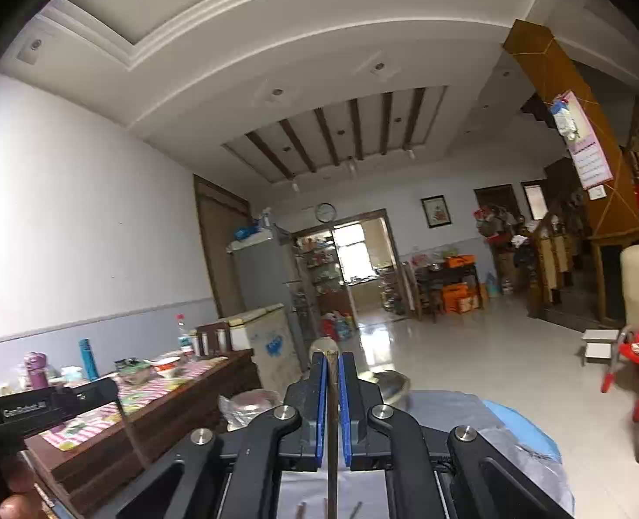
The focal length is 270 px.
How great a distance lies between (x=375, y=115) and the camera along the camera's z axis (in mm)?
2941

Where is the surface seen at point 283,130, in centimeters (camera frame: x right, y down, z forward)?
(-42.4, -151.2, 286.5)

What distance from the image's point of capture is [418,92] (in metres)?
2.482

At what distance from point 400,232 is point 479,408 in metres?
4.421

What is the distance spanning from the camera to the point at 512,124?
3.542m

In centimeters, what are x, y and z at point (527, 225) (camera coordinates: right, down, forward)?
(243.3, -48.2, 246.4)

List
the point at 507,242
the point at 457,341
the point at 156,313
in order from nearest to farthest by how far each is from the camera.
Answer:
the point at 156,313, the point at 457,341, the point at 507,242

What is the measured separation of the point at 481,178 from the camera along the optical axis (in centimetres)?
441.0

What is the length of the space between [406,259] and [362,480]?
4.545 m

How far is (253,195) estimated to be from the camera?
173.97 inches

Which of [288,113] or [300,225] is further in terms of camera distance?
[300,225]

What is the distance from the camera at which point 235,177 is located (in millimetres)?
3518

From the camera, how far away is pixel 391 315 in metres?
4.932

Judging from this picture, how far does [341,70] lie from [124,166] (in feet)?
6.499

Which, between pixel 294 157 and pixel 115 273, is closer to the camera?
pixel 115 273

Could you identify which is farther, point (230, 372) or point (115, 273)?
point (115, 273)

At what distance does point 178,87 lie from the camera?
153.1 centimetres

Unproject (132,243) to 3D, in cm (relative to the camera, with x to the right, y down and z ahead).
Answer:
(-143.6, -16.2, 170.6)

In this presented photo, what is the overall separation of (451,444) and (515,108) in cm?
494.6

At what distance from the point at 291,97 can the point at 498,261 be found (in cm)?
437.1

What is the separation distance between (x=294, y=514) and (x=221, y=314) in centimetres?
262.5

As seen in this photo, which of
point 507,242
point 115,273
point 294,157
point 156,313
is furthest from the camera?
point 507,242

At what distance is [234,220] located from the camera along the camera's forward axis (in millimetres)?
3712
